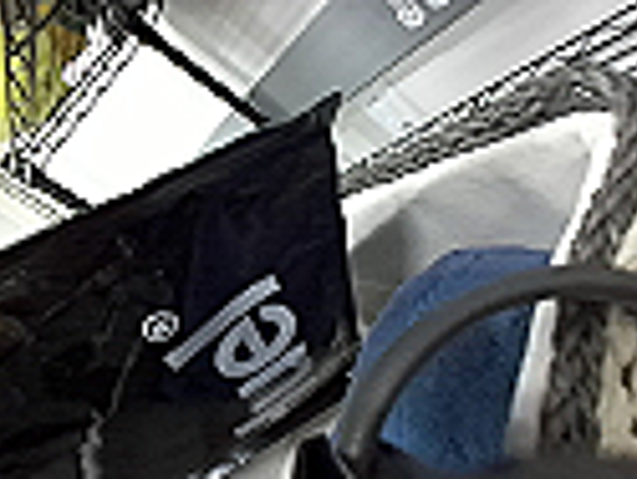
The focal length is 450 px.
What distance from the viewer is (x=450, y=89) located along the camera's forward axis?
687mm

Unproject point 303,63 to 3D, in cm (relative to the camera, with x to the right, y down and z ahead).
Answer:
(-2.6, -27.9, 71.1)

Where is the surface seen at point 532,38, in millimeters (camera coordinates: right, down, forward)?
(266, -254, 598)

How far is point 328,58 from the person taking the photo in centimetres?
68.5

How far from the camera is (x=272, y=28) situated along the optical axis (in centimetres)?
72.2

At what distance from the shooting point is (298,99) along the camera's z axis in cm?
78.4

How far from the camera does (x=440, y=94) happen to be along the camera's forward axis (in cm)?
69.5

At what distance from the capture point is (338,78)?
711 mm

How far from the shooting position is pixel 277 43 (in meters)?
0.74

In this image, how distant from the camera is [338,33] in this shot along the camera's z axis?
0.64 metres

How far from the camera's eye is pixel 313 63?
0.70 m
